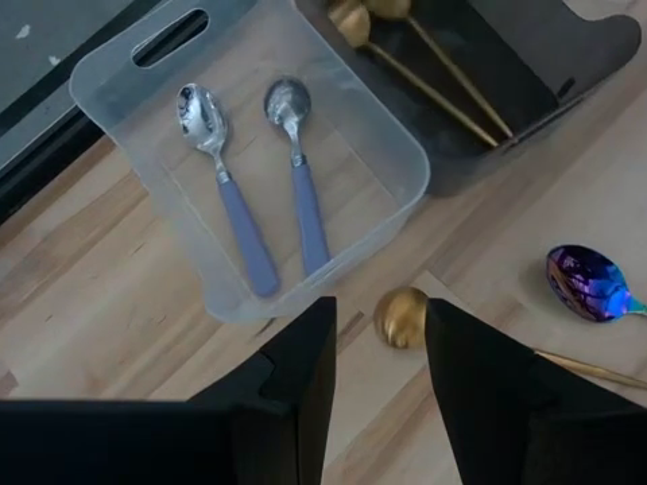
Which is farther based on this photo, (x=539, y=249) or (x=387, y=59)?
(x=387, y=59)

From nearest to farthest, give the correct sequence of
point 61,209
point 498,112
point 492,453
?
point 492,453 < point 498,112 < point 61,209

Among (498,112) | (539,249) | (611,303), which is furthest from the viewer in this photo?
(498,112)

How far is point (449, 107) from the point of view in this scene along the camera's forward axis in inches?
12.29

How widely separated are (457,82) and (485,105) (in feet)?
0.096

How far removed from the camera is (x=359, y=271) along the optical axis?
29.7 cm

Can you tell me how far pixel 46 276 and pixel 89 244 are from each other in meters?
0.038

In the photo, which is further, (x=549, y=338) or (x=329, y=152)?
(x=329, y=152)

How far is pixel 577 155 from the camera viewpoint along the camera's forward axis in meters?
0.296

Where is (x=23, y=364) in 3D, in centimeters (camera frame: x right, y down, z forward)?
(-20.8, 8.5, 31.2)

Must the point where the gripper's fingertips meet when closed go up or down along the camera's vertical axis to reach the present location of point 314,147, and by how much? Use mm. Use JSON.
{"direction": "up", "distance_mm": 90}

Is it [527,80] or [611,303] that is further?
[527,80]

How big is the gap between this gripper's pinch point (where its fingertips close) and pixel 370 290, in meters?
0.186

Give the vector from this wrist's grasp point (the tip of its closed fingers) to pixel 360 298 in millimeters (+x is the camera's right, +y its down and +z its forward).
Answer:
(9, 17, 184)

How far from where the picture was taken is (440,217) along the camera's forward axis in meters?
0.299

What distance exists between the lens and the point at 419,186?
0.998 ft

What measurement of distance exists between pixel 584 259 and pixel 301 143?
0.675 ft

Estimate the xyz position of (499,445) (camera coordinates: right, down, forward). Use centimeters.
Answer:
(2.8, 3.2, 6.6)

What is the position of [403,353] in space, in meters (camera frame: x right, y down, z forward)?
(0.052, 0.072, 0.280)

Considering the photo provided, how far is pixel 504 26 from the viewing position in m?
0.325

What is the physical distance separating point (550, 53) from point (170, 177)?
0.961 feet

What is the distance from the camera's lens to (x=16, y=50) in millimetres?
1479

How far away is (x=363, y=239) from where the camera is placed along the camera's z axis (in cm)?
28.6

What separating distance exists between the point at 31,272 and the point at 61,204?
55 millimetres

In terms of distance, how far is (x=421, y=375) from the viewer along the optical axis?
0.275 m

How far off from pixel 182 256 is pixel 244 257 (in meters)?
0.046

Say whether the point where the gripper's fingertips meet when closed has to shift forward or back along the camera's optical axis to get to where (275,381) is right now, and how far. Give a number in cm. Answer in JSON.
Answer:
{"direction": "back", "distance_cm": 4.4}
